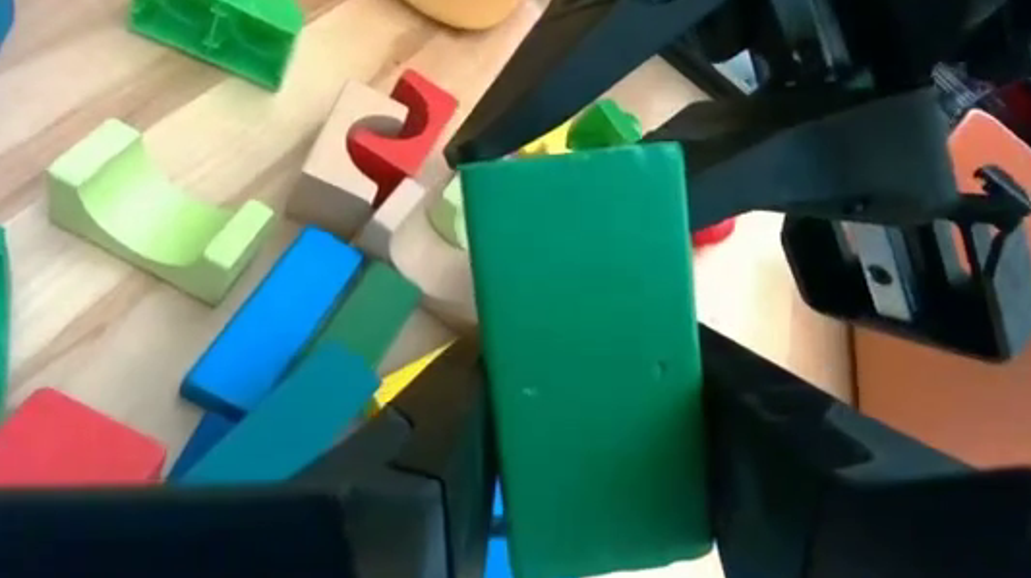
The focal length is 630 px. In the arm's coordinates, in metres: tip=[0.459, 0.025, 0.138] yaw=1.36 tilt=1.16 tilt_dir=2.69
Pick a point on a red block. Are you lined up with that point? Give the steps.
Red block: at (60, 445)
Spot straight below the gripper: (343, 553)
Gap right in the image ~ -0.078 m
Gap up in the image ~ -0.005 m, after correcting for the viewing angle (in raw pixels, the point is above the landing spot)
Image right, in the arm's axes = (cos(yaw), sin(yaw)) = (cos(1.36), sin(1.36)) = (0.209, 0.978)
Image up, in the arm's axes = (-sin(yaw), cos(yaw)) = (-0.978, 0.209)
Move = gap right * image right + gap up * image up = -0.078 * (0.209, 0.978) + (-0.005) * (-0.978, 0.209) = (-0.011, -0.077) m
Goal = tip + move = (0.459, 0.025) + (-0.011, -0.077) = (0.448, -0.052) m
Length of the move = sqrt((-0.011)**2 + (-0.077)**2) = 0.078 m
Lined up (within 0.02 m)? 0.078 >= 0.02, so no
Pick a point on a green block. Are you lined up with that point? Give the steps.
Green block: at (577, 217)
Spot straight below the gripper: (343, 553)
Gap right in the image ~ -0.019 m, after correcting for the viewing angle (in raw pixels, the point is right of the landing spot)
Gap up in the image ~ -0.001 m
Image right, in the arm's axes = (cos(yaw), sin(yaw)) = (cos(1.36), sin(1.36)) = (0.209, 0.978)
Image up, in the arm's axes = (-sin(yaw), cos(yaw)) = (-0.978, 0.209)
Move = gap right * image right + gap up * image up = -0.019 * (0.209, 0.978) + (-0.001) * (-0.978, 0.209) = (-0.003, -0.019) m
Goal = tip + move = (0.459, 0.025) + (-0.003, -0.019) = (0.456, 0.006) m
Length of the move = sqrt((-0.003)**2 + (-0.019)**2) = 0.019 m
Lined up (within 0.02 m)? 0.019 < 0.02, so yes
